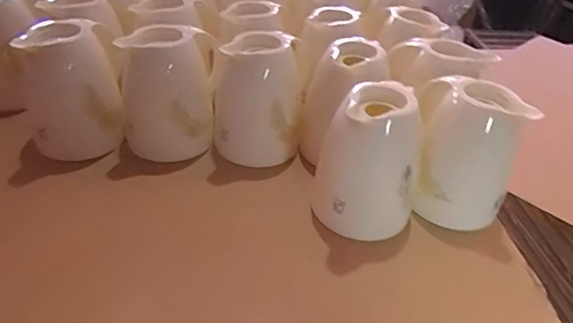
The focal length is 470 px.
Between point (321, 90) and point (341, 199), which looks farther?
point (321, 90)

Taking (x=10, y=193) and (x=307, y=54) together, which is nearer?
(x=10, y=193)

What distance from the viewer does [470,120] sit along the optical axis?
0.618m

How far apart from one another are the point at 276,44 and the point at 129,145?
265 mm

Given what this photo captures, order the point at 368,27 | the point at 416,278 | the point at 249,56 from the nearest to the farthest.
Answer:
the point at 416,278 → the point at 249,56 → the point at 368,27

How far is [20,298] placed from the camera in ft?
2.416

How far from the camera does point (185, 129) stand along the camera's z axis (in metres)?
0.716

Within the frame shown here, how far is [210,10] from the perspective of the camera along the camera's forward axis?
901 mm

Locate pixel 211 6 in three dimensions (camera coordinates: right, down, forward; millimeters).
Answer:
(-144, -296, 898)

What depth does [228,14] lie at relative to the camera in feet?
2.429

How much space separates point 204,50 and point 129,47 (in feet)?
0.593

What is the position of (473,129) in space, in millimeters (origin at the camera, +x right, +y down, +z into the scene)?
(246, -42, 619)

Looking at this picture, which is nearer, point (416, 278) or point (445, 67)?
point (416, 278)

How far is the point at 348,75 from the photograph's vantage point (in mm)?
666

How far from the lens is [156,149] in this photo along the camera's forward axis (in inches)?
28.37

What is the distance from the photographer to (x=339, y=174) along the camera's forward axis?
2.000ft

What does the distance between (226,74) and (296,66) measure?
0.431ft

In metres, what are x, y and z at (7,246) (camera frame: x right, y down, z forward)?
(-0.413, 0.126, 0.695)

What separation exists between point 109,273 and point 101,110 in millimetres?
270

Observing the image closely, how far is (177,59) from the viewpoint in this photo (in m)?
0.663

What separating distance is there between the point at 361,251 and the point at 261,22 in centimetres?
41.2

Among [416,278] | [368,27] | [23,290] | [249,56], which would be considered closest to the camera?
[416,278]

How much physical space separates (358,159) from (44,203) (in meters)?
0.453
